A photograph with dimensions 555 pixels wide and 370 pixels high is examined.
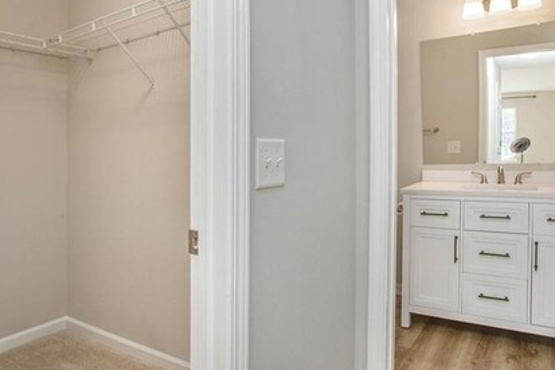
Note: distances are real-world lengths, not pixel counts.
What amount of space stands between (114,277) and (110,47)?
135 centimetres

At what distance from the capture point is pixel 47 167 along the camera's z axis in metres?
2.64

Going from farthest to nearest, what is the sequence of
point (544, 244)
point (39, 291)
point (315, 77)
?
point (39, 291) → point (544, 244) → point (315, 77)

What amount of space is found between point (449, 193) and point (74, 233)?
238 centimetres

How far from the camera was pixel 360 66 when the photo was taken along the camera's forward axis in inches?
58.2

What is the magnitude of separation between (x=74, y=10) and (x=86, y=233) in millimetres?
1415

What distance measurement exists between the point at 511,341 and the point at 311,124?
2.13 metres

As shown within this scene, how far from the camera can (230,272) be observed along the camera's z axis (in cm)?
95

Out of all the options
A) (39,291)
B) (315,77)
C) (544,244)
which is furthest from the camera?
(39,291)

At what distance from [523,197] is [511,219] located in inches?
5.9

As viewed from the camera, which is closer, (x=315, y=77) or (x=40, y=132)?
(x=315, y=77)

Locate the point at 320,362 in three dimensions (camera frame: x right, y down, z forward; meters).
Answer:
(0.14, 0.57, 1.35)

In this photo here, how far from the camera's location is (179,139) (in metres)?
2.12

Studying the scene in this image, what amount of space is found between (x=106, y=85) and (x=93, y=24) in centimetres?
37

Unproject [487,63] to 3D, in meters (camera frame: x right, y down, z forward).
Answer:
(1.52, -0.88, 2.82)

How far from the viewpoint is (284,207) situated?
114 centimetres

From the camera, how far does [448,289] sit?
2.53m

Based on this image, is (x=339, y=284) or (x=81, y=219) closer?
(x=339, y=284)

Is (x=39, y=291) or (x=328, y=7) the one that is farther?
(x=39, y=291)

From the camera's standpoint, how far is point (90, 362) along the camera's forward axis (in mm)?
2339

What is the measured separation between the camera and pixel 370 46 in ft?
4.75

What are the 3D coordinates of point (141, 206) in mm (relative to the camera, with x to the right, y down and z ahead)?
(-742, 113, 2318)

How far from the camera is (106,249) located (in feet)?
8.26
